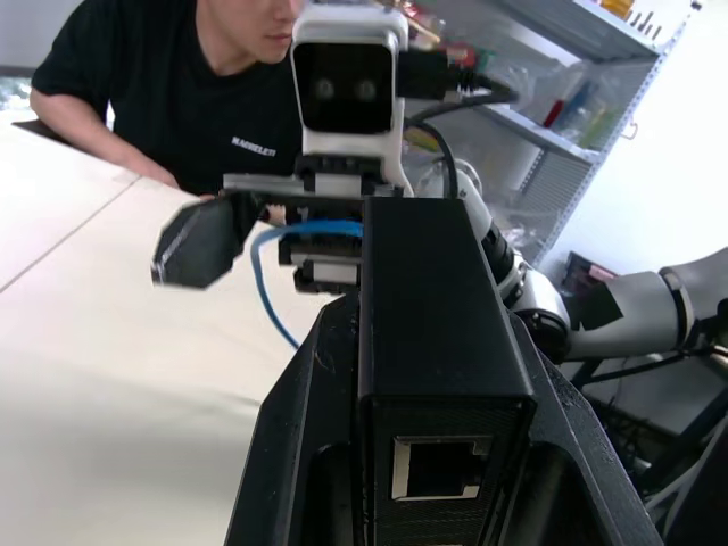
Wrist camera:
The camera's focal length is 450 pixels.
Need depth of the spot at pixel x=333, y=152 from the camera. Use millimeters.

Roughly 194 mm

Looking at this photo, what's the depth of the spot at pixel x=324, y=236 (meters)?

Roughly 0.192 m

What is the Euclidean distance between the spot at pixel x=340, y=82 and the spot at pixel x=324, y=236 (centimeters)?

Roughly 6.1 cm

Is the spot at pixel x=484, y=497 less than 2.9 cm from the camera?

Nope

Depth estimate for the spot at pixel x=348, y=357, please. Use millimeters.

Roughly 69 mm

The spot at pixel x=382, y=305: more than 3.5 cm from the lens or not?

Yep

